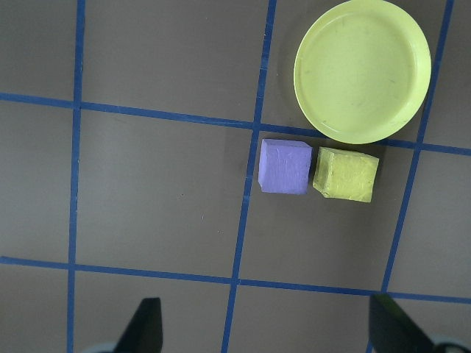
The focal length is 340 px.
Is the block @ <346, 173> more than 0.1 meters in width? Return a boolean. False
